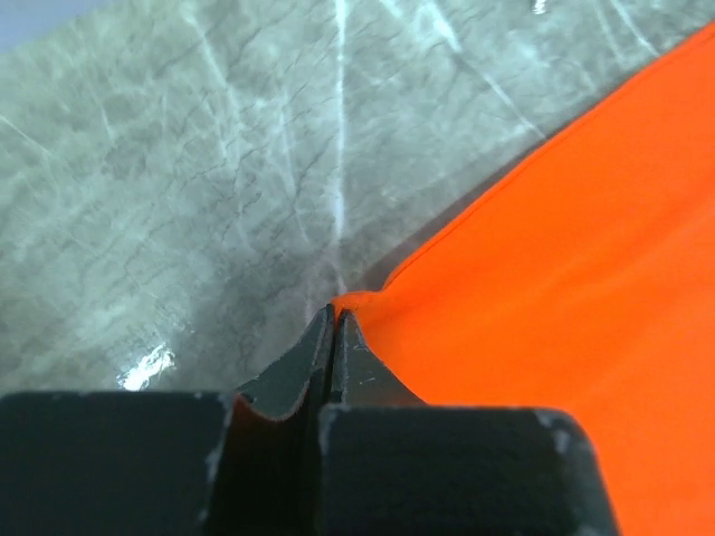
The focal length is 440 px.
Q1. Quick check: how far is pixel (x=294, y=500) from pixel (x=598, y=237)? Give it in m.
A1. 0.204m.

Q2. Quick check: how far is pixel (x=37, y=201) from pixel (x=54, y=179)? Give it in m.
A2. 0.010m.

Q3. Quick check: how far is pixel (x=177, y=63) from pixel (x=297, y=24)? Give it in m.
A3. 0.055m.

